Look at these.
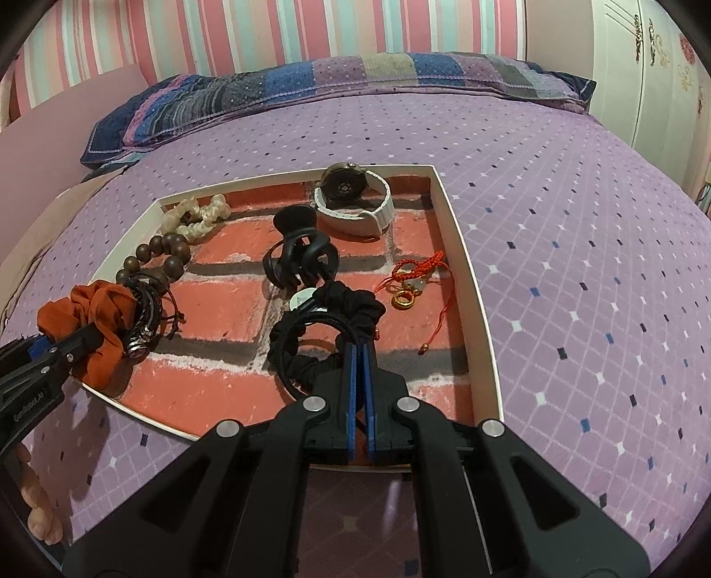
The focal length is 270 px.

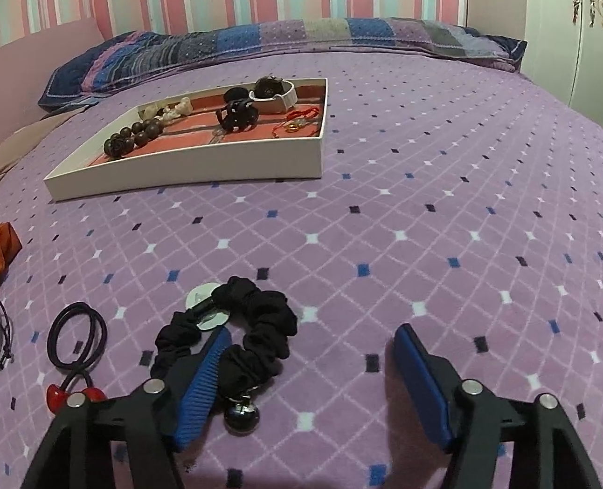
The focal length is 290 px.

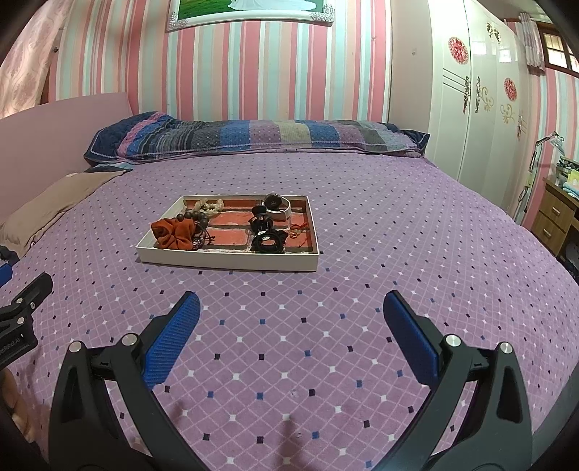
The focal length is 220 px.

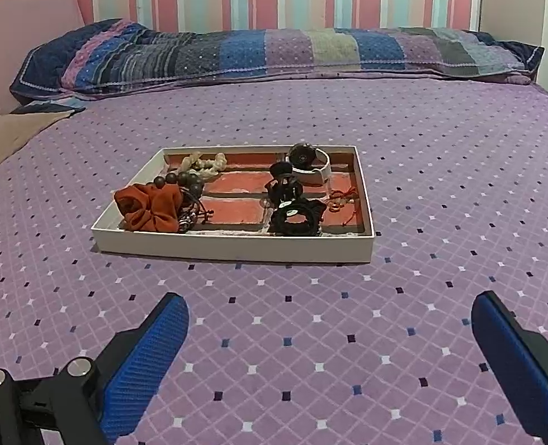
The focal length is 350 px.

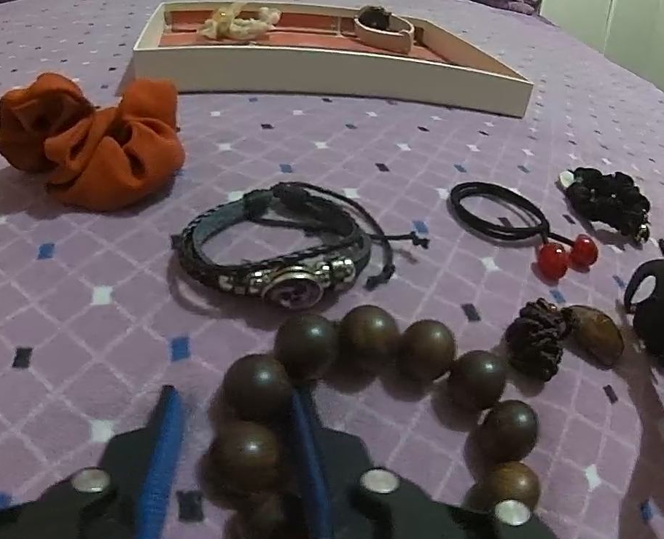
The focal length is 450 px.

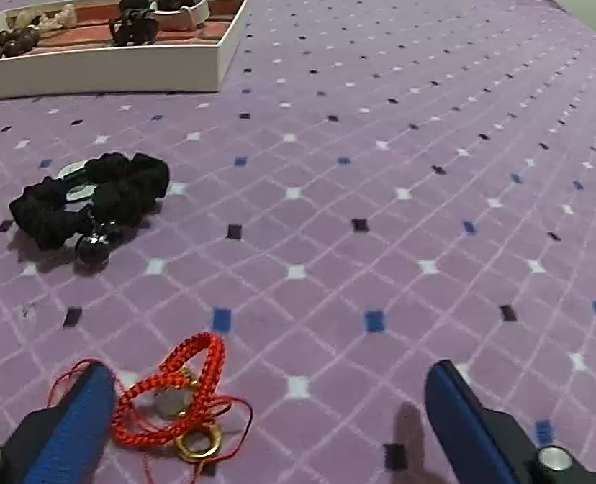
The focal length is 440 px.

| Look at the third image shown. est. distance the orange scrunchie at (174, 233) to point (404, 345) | 39 cm. |
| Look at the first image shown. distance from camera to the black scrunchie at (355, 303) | 15 cm. |
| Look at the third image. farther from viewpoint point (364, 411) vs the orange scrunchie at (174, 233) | The orange scrunchie at (174, 233). |
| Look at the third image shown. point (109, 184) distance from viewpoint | 75 cm. |
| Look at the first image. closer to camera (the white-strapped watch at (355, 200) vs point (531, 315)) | Point (531, 315). |
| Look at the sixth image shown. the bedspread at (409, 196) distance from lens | 21 cm. |
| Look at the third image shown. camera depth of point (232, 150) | 110 cm. |
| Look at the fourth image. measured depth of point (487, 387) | 21 cm. |
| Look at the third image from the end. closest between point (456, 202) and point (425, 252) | Point (425, 252). |
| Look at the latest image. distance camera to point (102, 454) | 11 cm. |
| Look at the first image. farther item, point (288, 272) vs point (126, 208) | Point (126, 208). |
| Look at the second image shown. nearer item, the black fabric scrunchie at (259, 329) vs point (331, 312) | The black fabric scrunchie at (259, 329). |
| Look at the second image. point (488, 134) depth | 30 cm. |
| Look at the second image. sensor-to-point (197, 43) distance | 87 cm. |
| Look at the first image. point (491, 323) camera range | 16 cm. |
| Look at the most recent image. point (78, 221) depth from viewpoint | 15 cm. |
